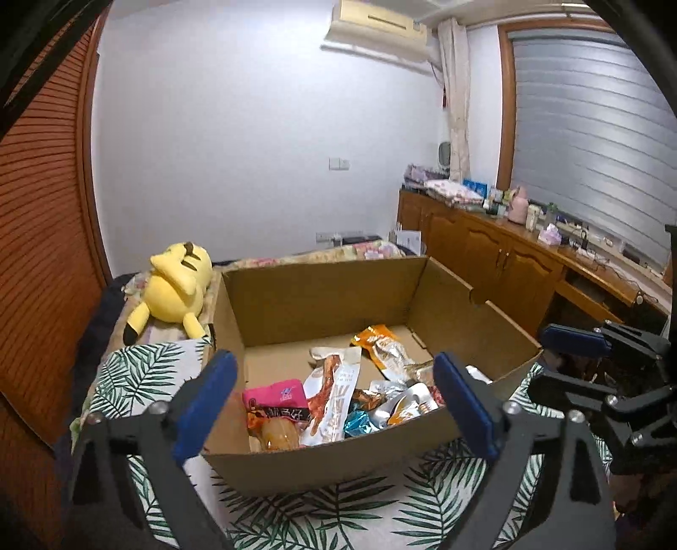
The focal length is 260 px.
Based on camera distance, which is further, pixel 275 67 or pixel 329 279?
pixel 275 67

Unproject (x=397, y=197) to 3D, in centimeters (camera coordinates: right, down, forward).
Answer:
(55.1, -75.8, 223.6)

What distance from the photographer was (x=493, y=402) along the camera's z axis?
7.1 centimetres

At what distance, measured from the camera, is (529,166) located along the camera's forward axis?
135.6cm

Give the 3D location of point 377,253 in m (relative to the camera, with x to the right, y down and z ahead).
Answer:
(0.221, -0.148, 1.380)

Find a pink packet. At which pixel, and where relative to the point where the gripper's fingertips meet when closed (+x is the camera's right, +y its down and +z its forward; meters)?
(277, 394), offset (-0.060, 0.080, 0.112)

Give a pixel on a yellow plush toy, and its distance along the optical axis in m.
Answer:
(178,284), 0.730 m

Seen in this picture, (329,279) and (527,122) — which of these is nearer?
(329,279)

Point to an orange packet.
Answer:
(377, 339)

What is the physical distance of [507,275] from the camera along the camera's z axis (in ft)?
4.216

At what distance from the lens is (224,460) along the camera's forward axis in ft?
0.381

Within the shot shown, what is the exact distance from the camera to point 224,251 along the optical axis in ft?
6.248

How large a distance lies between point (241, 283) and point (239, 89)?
178.9 centimetres

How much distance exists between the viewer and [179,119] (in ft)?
4.258

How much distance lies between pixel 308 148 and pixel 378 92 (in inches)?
31.04

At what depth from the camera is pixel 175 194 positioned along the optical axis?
1.549m

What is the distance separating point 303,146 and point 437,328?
5.905ft

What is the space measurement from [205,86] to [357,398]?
6.585 feet

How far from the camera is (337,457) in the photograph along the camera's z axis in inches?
5.74

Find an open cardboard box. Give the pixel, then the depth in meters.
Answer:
(322, 292), 0.359 meters

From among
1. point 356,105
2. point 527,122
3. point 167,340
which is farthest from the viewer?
point 356,105

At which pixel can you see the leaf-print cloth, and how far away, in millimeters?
(140, 372), 281 millimeters
